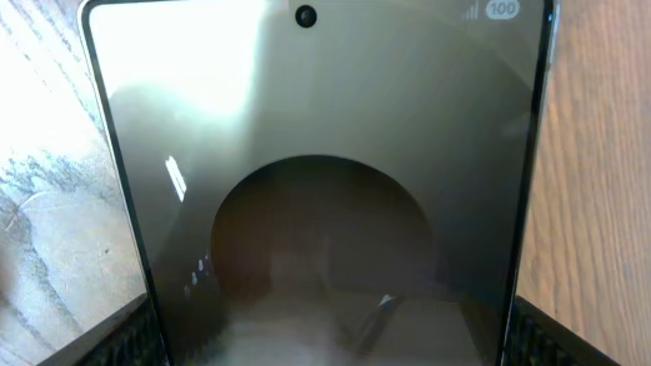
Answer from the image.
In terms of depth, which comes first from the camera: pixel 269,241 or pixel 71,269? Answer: Pixel 269,241.
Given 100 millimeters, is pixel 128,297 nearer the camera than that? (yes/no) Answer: No.
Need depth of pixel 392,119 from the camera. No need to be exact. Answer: About 73 millimeters.
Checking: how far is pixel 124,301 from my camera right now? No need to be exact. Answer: About 219 millimeters.
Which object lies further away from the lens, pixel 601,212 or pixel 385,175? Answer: Pixel 601,212.
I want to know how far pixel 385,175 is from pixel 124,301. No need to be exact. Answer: About 195 millimeters.
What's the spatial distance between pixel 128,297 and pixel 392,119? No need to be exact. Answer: About 201 millimeters.
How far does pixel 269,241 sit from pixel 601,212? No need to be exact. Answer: About 341 millimeters.
